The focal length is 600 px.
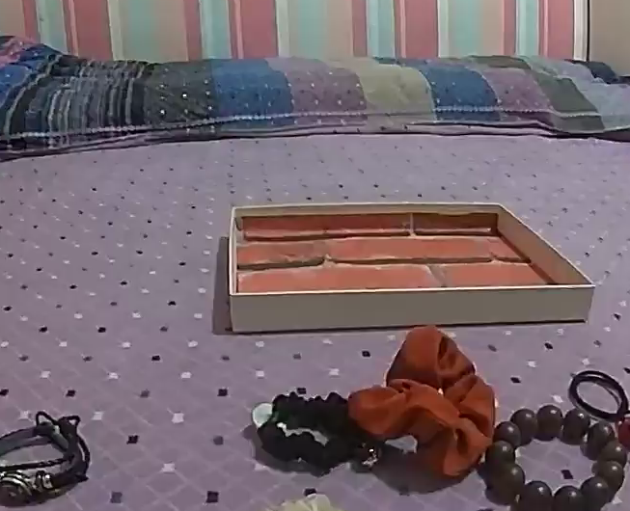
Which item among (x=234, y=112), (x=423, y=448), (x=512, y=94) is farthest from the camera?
(x=512, y=94)

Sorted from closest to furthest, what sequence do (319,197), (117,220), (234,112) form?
(117,220) → (319,197) → (234,112)

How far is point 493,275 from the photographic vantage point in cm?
60.5

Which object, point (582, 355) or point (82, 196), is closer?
point (582, 355)

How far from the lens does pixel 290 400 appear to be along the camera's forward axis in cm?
36.9

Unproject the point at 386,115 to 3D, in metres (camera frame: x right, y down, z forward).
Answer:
(0.167, -0.318, 1.322)

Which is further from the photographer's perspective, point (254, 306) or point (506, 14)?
point (506, 14)

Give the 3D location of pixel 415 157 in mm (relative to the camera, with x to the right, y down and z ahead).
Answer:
(193, -187, 1114)

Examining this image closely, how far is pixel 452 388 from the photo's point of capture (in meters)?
0.354

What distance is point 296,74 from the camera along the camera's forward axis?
1342mm

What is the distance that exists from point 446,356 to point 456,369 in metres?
0.011

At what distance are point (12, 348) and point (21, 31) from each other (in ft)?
5.579

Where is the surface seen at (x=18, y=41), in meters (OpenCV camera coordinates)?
(-0.898, -0.713, 1.638)

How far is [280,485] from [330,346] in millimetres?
168

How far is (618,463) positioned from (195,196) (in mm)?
696

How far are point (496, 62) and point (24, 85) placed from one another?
4.319ft

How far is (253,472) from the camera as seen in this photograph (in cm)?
32.3

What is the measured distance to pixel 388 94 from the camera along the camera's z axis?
133.6 centimetres

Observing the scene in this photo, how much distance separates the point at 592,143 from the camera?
1.385 meters

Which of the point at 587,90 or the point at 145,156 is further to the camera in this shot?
the point at 587,90

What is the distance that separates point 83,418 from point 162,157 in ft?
2.762

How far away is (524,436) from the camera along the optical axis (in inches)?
13.78

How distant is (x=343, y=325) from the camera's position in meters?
0.493
